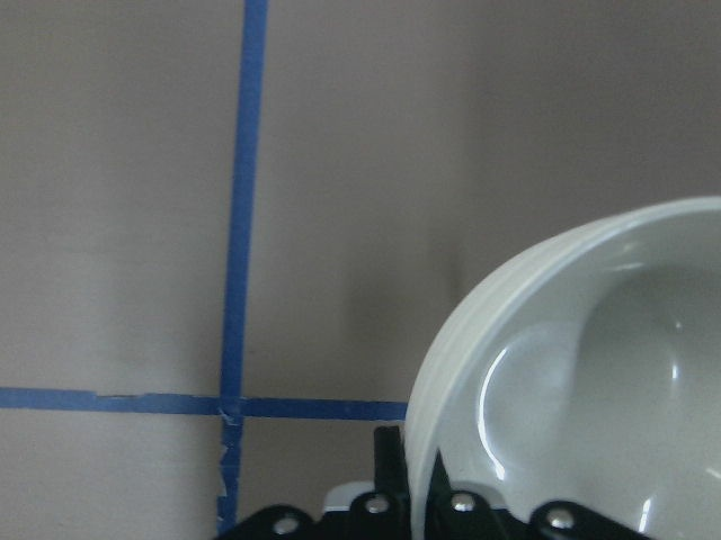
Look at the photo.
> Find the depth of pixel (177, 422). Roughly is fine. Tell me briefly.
I'd say 0.25 meters.
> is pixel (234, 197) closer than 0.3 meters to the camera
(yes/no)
Yes
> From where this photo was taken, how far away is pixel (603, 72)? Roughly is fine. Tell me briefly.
I'd estimate 0.24 meters.
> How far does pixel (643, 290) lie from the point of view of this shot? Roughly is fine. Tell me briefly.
Roughly 0.18 meters from the viewpoint.
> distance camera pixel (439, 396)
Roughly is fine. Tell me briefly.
0.13 meters from the camera.
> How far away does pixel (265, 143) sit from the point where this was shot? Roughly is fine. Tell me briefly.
It's about 0.24 meters away.
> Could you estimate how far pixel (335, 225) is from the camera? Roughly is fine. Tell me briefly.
About 0.24 meters from the camera.
